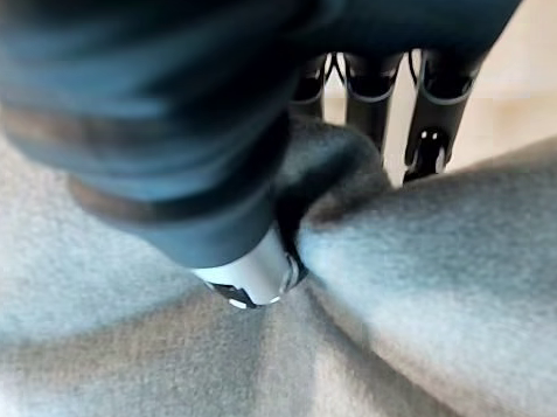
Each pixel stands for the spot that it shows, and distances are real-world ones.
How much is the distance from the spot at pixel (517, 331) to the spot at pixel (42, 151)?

~4.3 inches.

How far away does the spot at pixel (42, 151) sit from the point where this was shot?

~2.8 inches.

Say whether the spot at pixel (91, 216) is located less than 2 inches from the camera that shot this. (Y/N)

N.

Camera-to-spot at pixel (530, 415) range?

~3.3 inches.

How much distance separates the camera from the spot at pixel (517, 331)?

~3.3 inches.

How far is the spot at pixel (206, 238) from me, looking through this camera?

~3.0 inches.

